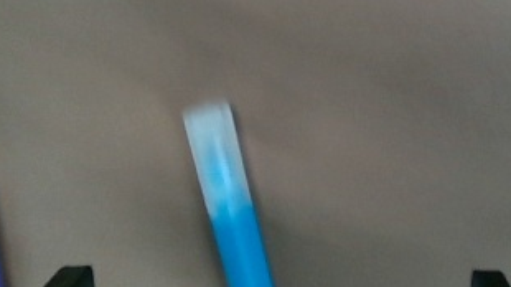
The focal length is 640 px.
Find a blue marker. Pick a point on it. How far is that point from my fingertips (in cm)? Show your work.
Where the fingertips would meet: at (289, 286), depth ≈ 16.4 cm
Blue marker: at (208, 124), depth ≈ 20.8 cm
Ahead = object depth - fingertip depth = 20.8 - 16.4 = 4.4 cm
Right of the fingertips ≈ -2.9 cm
Down from the fingertips ≈ -3.7 cm
Straight-line distance = √(ahead² + right² + down²) = √(4.4² + (-2.9)² + (-3.7)²) = 6.4 cm
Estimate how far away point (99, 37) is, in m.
0.20
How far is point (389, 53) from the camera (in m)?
0.20
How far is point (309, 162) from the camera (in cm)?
21.6
